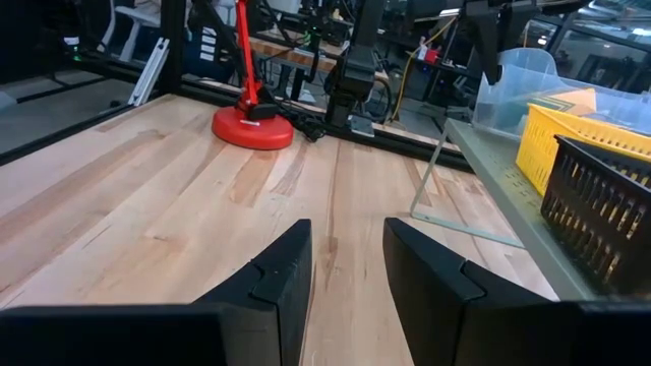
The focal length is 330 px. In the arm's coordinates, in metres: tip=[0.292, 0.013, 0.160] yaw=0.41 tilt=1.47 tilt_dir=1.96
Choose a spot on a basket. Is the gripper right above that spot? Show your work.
Basket: at (595, 212)
Going straight down, the gripper lands: below the picture
Gap right in the picture ≈ 0.128 m
Gap up in the picture ≈ 0.050 m
Picture right, in the arm's axes = (cos(yaw), sin(yaw)) = (cos(0.41), sin(0.41)) = (0.917, 0.399)
Picture up, in the arm's axes = (-sin(yaw), cos(yaw)) = (-0.399, 0.917)
Move = gap right × picture right + gap up × picture up = 0.128 × (0.917, 0.399) + 0.050 × (-0.399, 0.917) = (0.097, 0.097) m
Target = tip + move = (0.292, 0.013) + (0.097, 0.097) = (0.389, 0.110) m
Distance to move = √(0.097² + 0.097²) = 0.137 m
Lined up (within 0.02 m)? 0.137 ≥ 0.02, so no
